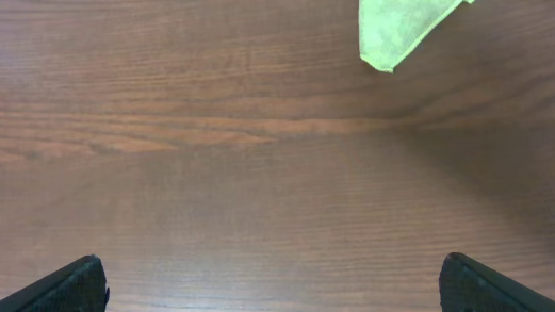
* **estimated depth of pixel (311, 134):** 35.1 cm
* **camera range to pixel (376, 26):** 36.2 cm
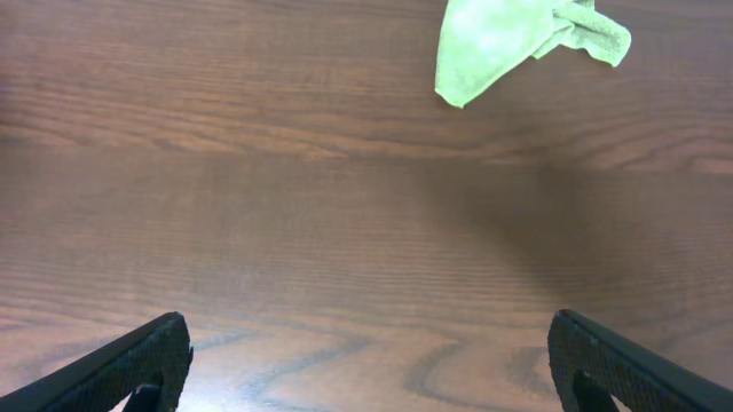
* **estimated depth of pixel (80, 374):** 6.4 cm
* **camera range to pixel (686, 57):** 43.7 cm
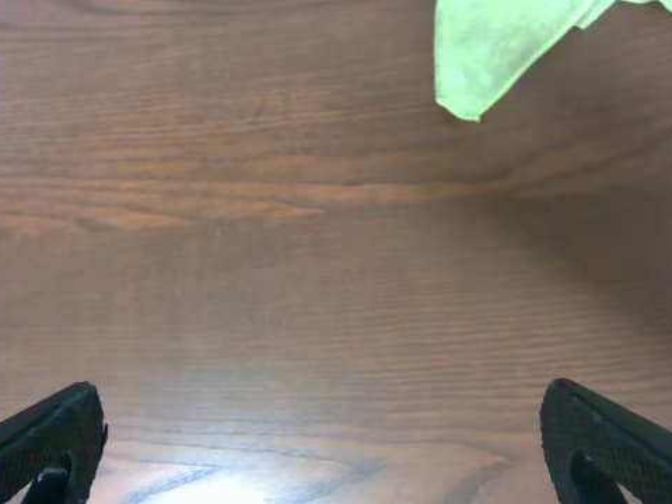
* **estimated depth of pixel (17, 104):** 40.1 cm
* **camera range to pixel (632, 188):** 33.4 cm
